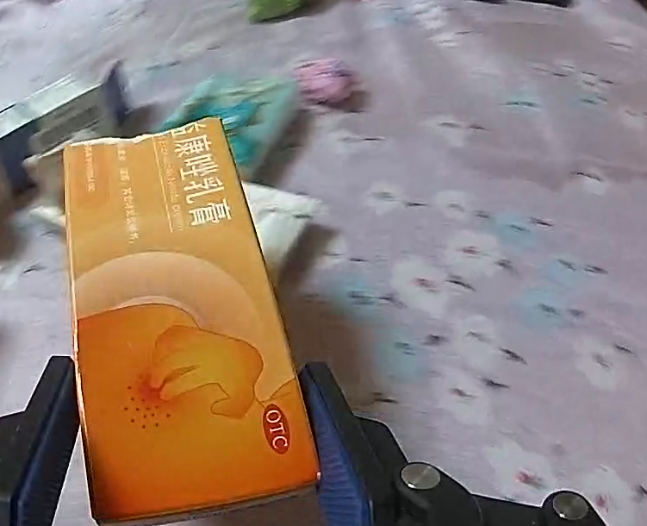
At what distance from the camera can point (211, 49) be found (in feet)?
1.125

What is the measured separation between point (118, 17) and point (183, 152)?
1.211 ft

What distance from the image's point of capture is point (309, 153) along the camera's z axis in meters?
0.250

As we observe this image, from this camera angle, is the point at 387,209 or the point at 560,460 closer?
the point at 560,460

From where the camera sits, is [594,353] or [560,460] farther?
[594,353]

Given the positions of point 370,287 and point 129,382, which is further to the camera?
point 370,287

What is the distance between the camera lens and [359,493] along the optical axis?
0.078m

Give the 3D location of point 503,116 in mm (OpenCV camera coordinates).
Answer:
(101, -76, 270)

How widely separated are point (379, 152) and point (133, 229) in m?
0.155

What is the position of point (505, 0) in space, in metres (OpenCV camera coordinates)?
(0.170, -0.216, 0.399)

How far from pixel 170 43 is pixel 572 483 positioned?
36.8cm

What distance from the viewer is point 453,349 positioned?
0.566 ft

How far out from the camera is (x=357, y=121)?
0.269m

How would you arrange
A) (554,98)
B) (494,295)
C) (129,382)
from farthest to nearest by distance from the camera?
(554,98), (494,295), (129,382)

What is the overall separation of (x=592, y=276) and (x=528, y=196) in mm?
50

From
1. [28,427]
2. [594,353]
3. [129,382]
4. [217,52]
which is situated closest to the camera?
[28,427]

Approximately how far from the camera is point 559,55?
0.324m

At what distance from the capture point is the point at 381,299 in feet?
0.618

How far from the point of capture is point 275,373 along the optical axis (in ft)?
0.353

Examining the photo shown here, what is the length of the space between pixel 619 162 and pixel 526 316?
12.2 cm

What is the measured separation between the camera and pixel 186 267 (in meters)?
0.117

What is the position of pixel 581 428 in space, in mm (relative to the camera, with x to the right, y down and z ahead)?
(85, 52, 149)

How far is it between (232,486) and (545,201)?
186 mm
